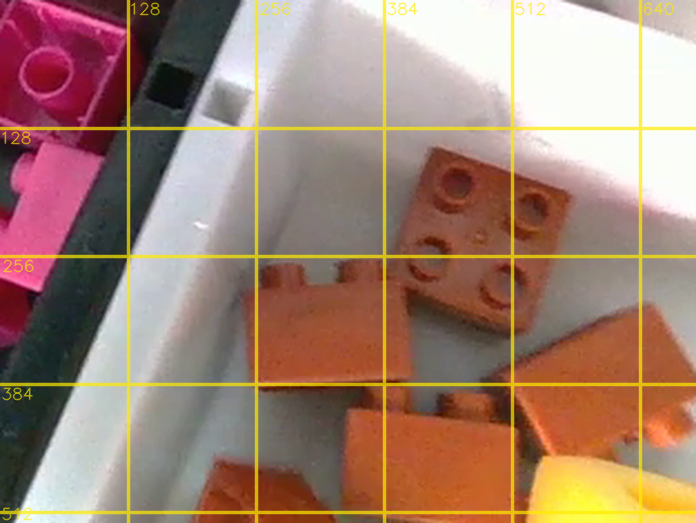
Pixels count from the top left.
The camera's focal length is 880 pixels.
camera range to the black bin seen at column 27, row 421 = 128 millimeters
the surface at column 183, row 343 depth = 138 millimeters
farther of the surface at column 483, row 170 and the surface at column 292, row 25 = the surface at column 483, row 170
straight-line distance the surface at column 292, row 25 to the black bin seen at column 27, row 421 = 74 millimeters
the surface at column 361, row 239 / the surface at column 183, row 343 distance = 78 millimeters
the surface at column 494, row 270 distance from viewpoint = 189 millimeters
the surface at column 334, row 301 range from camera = 176 millimeters
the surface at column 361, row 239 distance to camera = 209 millimeters
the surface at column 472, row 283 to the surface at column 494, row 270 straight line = 5 millimeters
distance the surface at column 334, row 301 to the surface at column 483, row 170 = 44 millimeters
